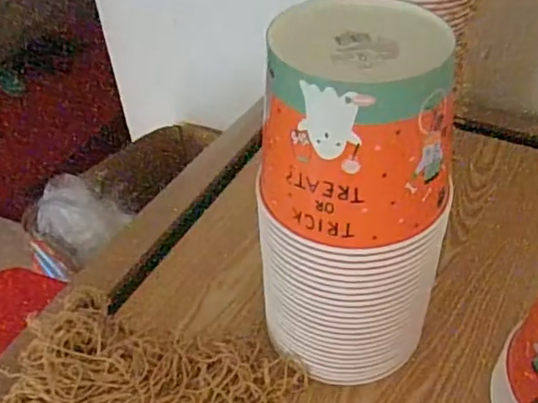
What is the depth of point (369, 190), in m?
0.433
